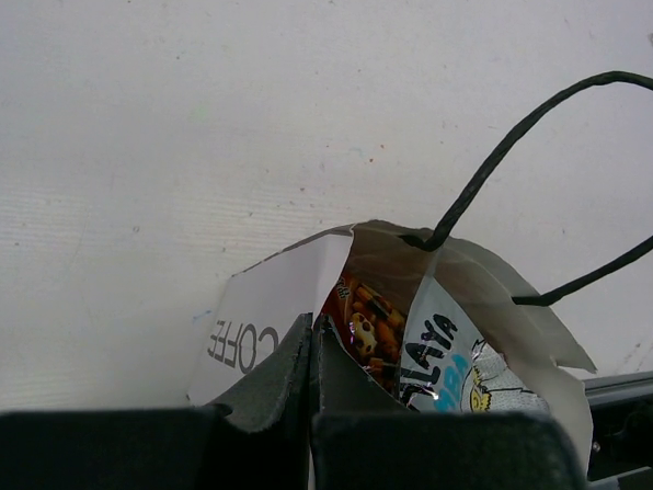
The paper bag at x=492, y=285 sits 17.4cm from the camera.
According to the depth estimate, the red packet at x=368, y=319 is 17.9cm from the camera.
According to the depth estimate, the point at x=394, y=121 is 41.2cm from the camera.
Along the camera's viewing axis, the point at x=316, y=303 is 14.0cm out.
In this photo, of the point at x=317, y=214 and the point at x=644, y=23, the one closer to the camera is the point at x=317, y=214.
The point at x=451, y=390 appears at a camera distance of 15.7cm.
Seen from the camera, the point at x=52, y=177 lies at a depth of 30.5cm.
